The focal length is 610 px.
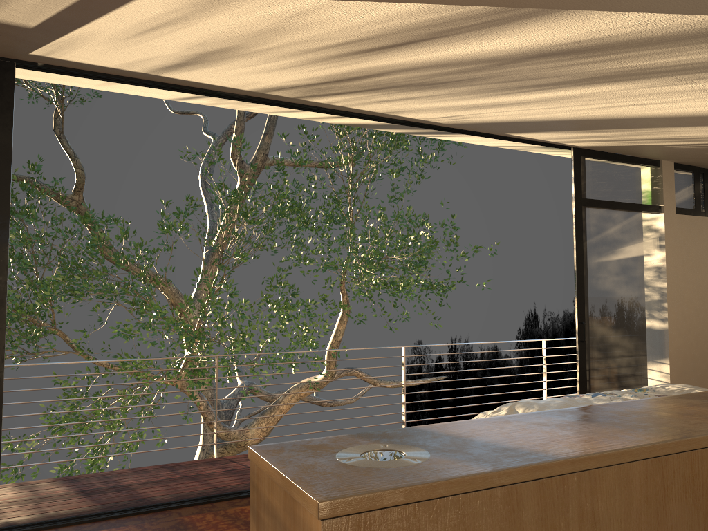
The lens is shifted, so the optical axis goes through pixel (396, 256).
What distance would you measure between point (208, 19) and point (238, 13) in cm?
17

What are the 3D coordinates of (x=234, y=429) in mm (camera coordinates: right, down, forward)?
(-2996, 3175, 11237)

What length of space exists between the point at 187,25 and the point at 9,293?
6.15 metres

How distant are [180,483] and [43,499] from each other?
78 centimetres

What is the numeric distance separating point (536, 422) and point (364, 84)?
249cm

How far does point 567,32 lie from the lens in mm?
2154

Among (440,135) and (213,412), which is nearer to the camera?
(440,135)

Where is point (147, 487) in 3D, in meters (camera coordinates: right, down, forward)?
(-1.59, 1.47, 3.89)

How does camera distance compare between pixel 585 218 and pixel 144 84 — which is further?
pixel 585 218

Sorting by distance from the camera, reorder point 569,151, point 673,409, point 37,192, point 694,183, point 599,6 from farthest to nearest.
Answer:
point 37,192
point 694,183
point 569,151
point 599,6
point 673,409

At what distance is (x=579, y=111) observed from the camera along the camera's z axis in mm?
3600

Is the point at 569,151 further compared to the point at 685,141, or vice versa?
the point at 569,151

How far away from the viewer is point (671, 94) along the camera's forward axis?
2984 mm

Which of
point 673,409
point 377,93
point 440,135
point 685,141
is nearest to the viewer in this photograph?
point 673,409

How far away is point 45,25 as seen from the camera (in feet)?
8.38

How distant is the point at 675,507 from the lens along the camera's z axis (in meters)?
0.98

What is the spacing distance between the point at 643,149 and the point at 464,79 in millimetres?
2674

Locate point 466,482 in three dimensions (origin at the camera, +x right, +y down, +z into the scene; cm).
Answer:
(9, 29, 80)

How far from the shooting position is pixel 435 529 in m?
0.77

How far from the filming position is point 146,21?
2396 mm

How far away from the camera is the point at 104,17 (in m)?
2.38

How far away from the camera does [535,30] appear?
7.05 feet

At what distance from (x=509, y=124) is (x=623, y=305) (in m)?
2.11
